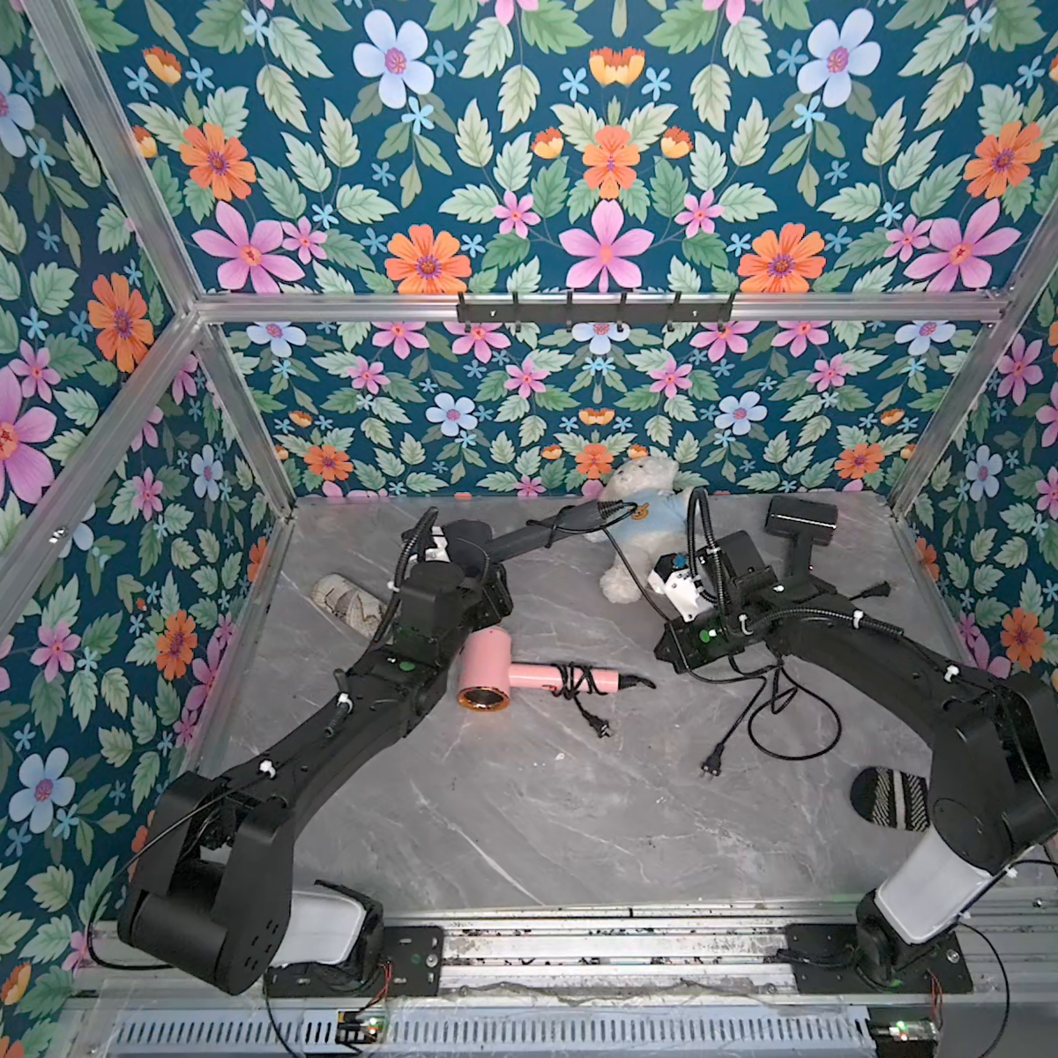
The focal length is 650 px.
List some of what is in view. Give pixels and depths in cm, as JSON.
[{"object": "black cord of pink dryer", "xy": [577, 678], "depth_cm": 93.9}, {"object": "black boxy hair dryer", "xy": [808, 523], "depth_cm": 112.2}, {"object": "black hook rail", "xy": [618, 313], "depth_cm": 94.0}]
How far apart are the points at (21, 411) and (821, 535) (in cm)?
111.8
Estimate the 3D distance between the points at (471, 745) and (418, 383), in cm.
58.4
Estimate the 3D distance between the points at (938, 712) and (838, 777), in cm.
45.3
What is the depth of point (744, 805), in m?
0.87
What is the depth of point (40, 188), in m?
0.70
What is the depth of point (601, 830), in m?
0.86
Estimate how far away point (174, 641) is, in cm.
94.8
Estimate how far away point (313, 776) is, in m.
0.49
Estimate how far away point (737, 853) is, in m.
0.83
